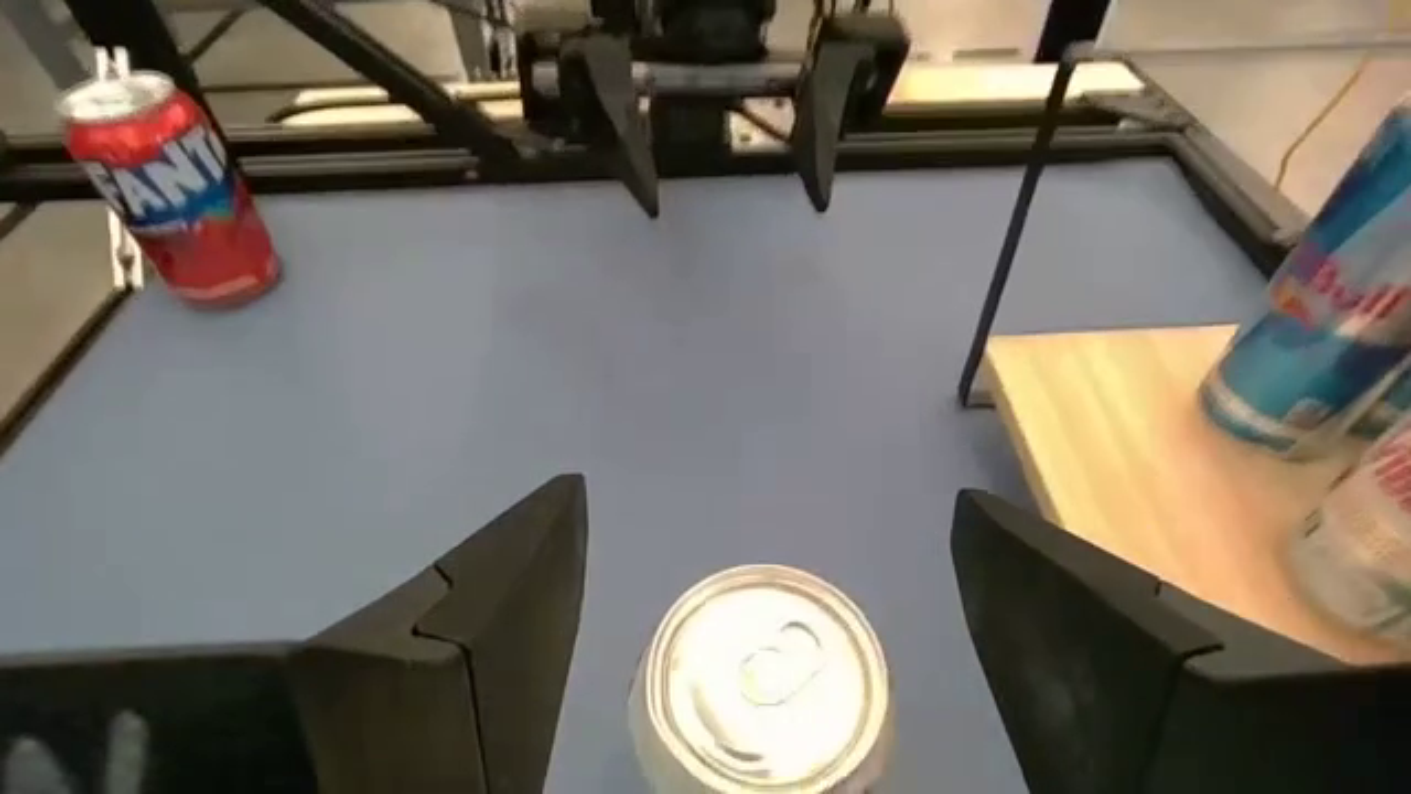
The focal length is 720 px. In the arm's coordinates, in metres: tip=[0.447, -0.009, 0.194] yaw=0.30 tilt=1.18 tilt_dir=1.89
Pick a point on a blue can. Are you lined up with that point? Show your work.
Blue can: pixel (1315, 353)
Spot straight below the gripper: (772, 713)
Error right in the image ≈ 0.207 m
Error up in the image ≈ 0.136 m
Image right, in the arm's axes = (cos(yaw), sin(yaw)) = (cos(0.30), sin(0.30)) = (0.955, 0.296)
Image up, in the arm's axes = (-sin(yaw), cos(yaw)) = (-0.296, 0.955)
Move = error right × image right + error up × image up = 0.207 × (0.955, 0.296) + 0.136 × (-0.296, 0.955) = (0.157, 0.191) m
Goal = tip + move = (0.447, -0.009) + (0.157, 0.191) = (0.604, 0.182) m
Distance to move = √(0.157² + 0.191²) = 0.247 m
Lined up (within 0.02 m)? 0.247 ≥ 0.02, so no
